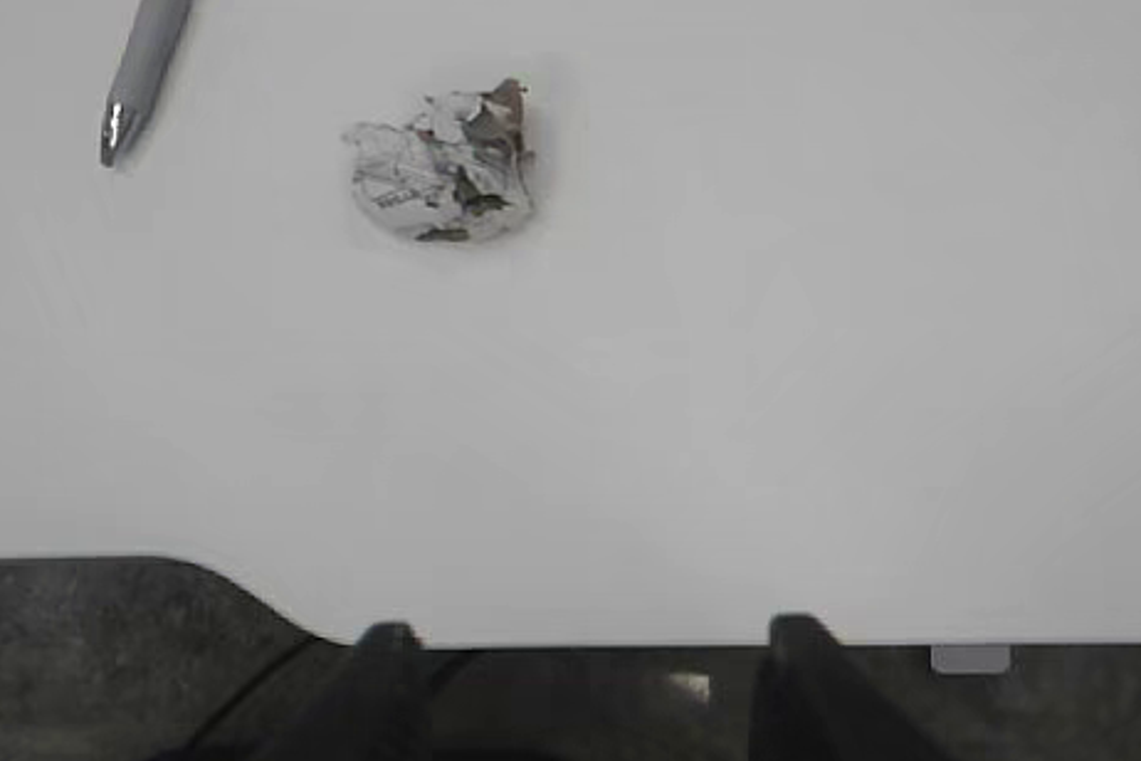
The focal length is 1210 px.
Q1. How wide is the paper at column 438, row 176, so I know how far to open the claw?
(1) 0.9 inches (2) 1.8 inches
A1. (2) 1.8 inches

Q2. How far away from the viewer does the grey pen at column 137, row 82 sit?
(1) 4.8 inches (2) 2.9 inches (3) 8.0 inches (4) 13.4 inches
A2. (4) 13.4 inches

